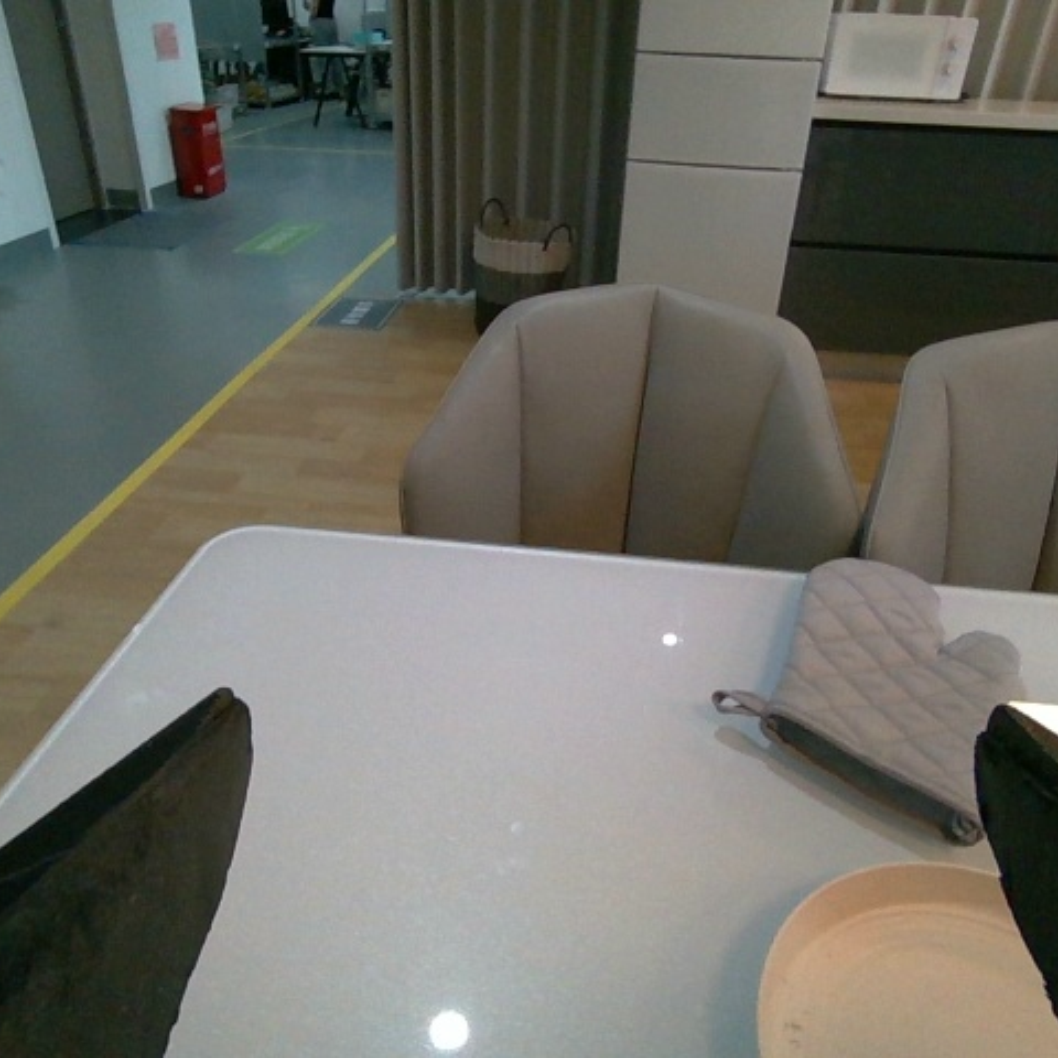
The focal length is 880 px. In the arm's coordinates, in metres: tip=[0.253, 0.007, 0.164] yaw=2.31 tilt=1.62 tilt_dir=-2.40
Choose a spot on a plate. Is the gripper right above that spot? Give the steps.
Plate: pixel (884, 970)
Where the gripper would land: below the picture
Error right in the picture ≈ 0.181 m
Error up in the picture ≈ 0.209 m
Picture right, in the arm's axes = (cos(yaw), sin(yaw)) = (cos(2.31), sin(2.31)) = (-0.674, 0.739)
Picture up, in the arm's axes = (-sin(yaw), cos(yaw)) = (-0.739, -0.674)
Move = error right × picture right + error up × picture up = 0.181 × (-0.674, 0.739) + 0.209 × (-0.739, -0.674) = (-0.276, -0.007) m
New position = tip + move = (0.253, 0.007) + (-0.276, -0.007) = (-0.023, 0.000) m
Length of the move = √((-0.276)² + (-0.007)²) = 0.276 m
Lined up (within 0.02 m)? 0.276 ≥ 0.02, so no
